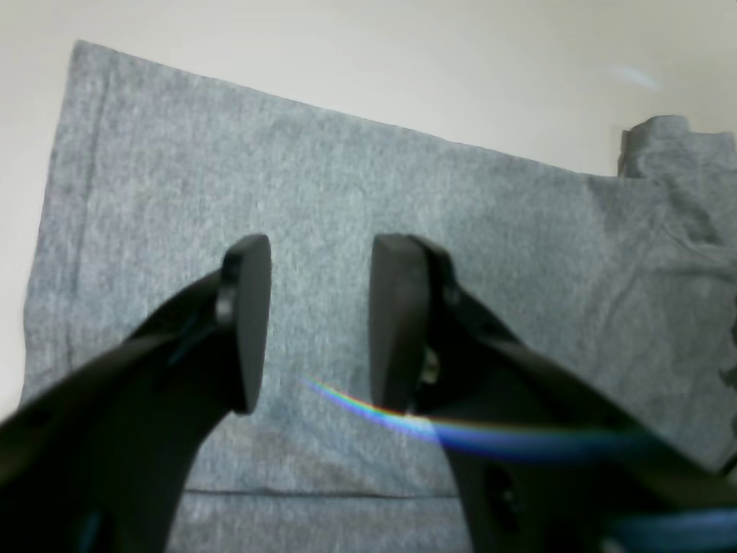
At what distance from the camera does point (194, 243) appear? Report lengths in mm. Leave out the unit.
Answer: 224
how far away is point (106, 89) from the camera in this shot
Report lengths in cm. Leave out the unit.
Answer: 22.1
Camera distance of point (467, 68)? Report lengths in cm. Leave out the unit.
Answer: 31.0
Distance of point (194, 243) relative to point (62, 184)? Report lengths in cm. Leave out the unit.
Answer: 7.2
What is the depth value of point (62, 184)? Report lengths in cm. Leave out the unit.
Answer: 20.6
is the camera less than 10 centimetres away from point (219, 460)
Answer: no
